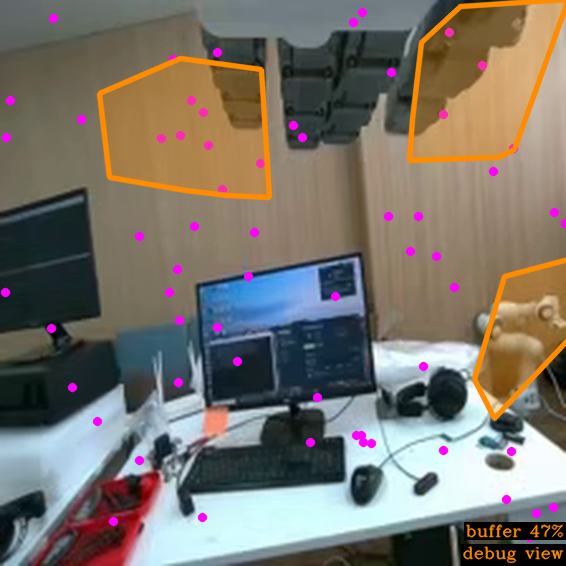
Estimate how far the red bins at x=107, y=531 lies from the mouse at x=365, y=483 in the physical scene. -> ~0.62 m.
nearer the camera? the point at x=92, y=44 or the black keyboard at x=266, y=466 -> The black keyboard at x=266, y=466.
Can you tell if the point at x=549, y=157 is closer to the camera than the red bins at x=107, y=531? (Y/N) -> N.
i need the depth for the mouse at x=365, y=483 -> ~0.80 m.
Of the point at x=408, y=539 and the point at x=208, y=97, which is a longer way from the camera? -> The point at x=208, y=97.
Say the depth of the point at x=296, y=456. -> ~0.97 m.
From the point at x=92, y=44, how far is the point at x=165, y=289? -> ~1.58 m.
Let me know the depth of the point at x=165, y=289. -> ~2.82 m.
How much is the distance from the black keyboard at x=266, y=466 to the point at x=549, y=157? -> ~2.92 m.
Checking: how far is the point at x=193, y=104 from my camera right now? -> ~2.74 m.
